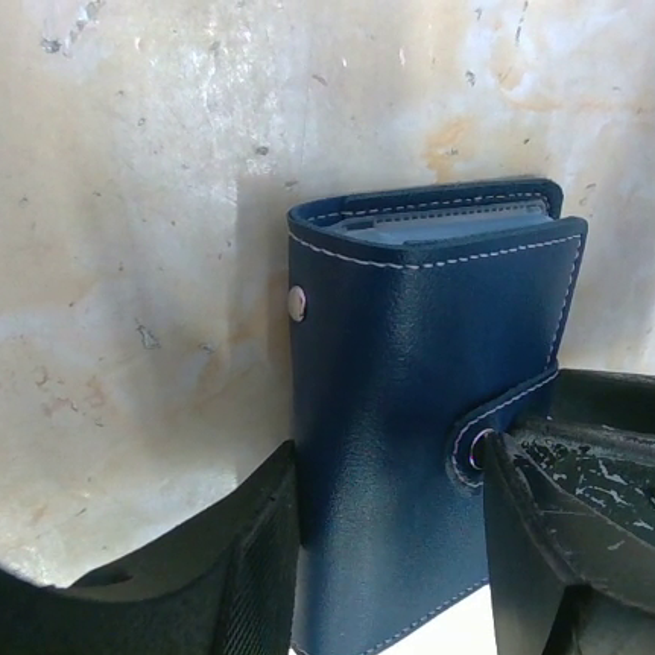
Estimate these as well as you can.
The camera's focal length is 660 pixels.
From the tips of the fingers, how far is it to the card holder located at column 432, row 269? Around 4.7 cm.
